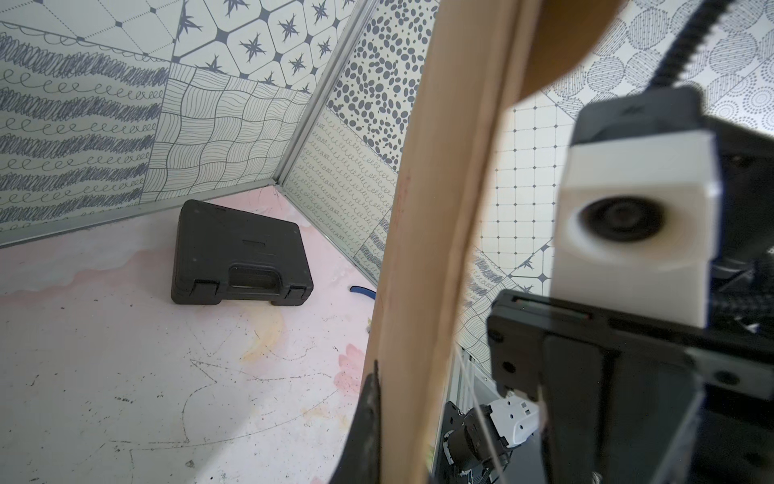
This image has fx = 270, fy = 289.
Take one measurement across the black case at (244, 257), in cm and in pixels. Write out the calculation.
Real size ≈ 18.0 cm
Opposite edges: (241, 300), (249, 212)
Size in the image = √((249 - 241)² + (300 - 212)²) = 88 px
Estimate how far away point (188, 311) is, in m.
0.443
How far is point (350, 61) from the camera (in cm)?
72.3
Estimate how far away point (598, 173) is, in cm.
8.0
